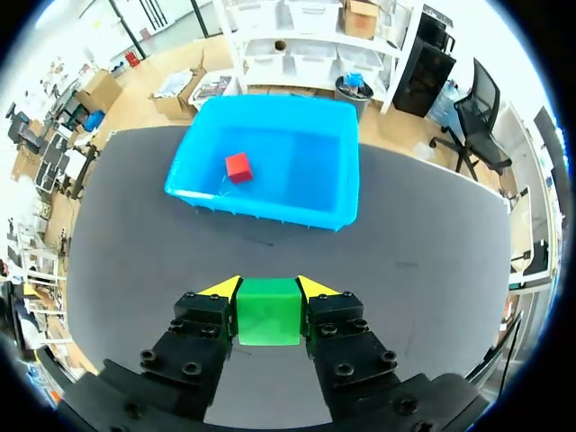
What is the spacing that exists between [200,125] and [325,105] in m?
0.184

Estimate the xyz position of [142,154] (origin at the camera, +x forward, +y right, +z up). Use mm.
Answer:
(321, -289, 120)

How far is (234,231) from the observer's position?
0.834ft

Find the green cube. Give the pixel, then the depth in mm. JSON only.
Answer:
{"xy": [267, 310], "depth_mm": 87}

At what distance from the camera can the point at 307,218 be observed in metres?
0.207

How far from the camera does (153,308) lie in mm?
228

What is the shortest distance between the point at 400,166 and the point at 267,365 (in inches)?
14.13

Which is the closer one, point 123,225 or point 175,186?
point 175,186

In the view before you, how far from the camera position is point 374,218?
24.0 cm

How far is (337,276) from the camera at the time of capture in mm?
224

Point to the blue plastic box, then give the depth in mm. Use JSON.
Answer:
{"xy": [310, 194], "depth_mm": 257}

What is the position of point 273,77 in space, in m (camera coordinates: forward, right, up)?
(1.141, -0.032, 0.964)

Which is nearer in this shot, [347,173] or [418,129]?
[347,173]

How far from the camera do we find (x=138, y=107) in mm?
1479

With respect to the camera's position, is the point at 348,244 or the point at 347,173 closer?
the point at 347,173

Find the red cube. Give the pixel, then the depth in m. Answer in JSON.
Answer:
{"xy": [237, 166], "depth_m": 0.248}

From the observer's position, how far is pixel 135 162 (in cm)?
31.6

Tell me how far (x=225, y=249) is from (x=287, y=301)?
0.177 meters

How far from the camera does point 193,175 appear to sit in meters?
0.259

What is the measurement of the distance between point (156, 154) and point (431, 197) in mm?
513
